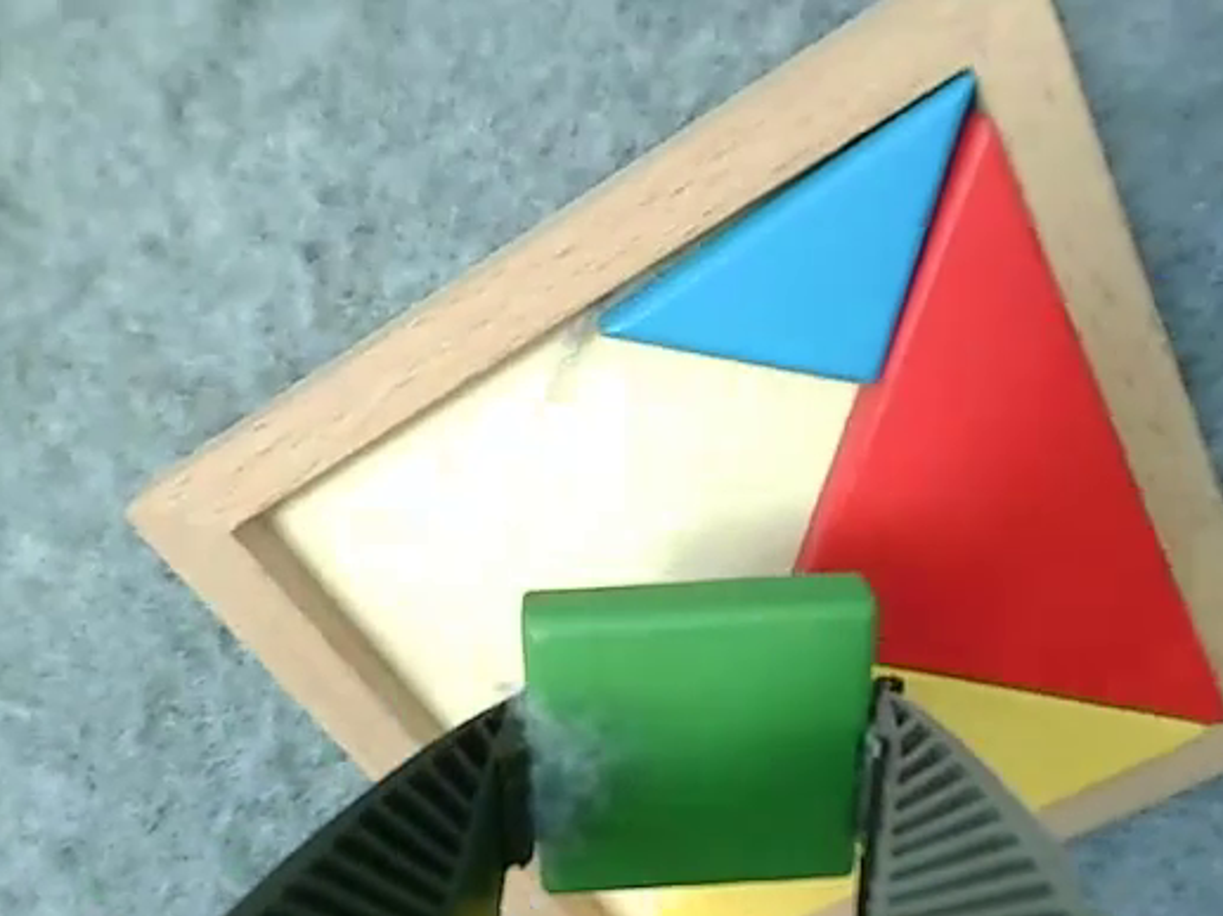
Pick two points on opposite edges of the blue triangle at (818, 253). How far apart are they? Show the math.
Real size ≈ 2.3 cm
Edges: (778, 191), (883, 354)
Size in pixels = √((883 − 778)² + (354 − 191)²) = 194 px
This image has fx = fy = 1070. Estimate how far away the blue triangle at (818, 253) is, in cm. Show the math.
Distance = focal length × real size / size in pixels = 1070 × 2.3 / 194 = 12.7 cm
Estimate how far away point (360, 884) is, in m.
0.10
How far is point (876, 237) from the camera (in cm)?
12.0
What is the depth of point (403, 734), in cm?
15.3
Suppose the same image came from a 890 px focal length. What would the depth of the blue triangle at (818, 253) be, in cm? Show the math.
Distance = focal length × real size / size in pixels = 890 × 2.3 / 194 = 10.6 cm
